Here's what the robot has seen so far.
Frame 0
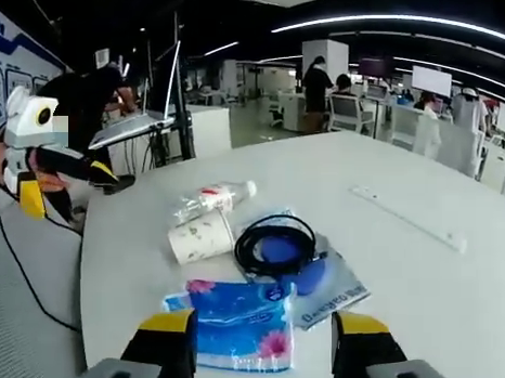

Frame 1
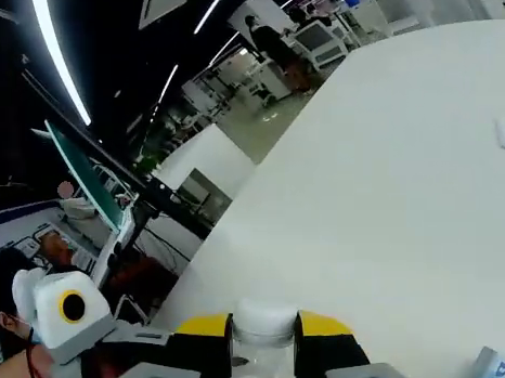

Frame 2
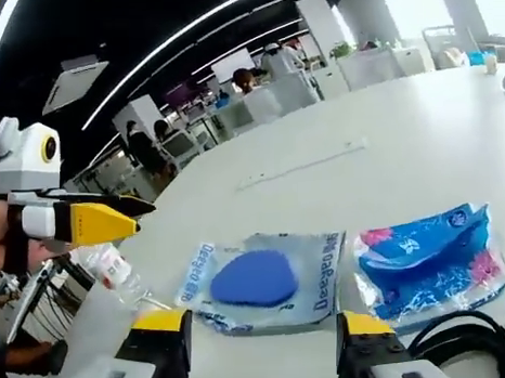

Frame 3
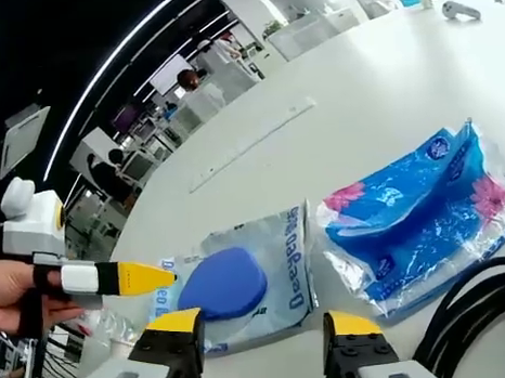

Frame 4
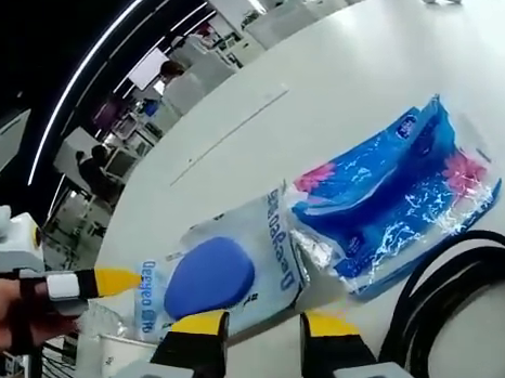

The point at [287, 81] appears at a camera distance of 40.6 centimeters.
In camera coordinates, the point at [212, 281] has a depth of 18.5 centimeters.
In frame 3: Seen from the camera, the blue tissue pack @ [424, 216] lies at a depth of 10.8 centimeters.
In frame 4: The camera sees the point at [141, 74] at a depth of 274.5 centimeters.
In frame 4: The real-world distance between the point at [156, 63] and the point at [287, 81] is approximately 315.9 centimeters.
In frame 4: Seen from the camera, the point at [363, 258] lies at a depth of 11.8 centimeters.
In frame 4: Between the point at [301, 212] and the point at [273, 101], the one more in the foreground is the point at [301, 212].
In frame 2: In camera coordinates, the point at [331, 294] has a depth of 16.8 centimeters.
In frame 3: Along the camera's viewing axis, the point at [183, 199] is 46.3 centimeters out.
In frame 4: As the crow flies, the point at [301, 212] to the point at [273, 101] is 30.0 centimeters.
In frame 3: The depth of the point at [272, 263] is 18.0 centimeters.
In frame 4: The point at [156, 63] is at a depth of 271.0 centimeters.
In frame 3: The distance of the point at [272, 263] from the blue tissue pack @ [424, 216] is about 12.2 centimeters.
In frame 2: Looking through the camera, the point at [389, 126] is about 41.9 centimeters away.
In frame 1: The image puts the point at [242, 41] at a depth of 463.1 centimeters.
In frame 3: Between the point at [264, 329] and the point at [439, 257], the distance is 12.7 centimeters.
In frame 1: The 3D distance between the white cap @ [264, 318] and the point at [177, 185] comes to 172.8 centimeters.
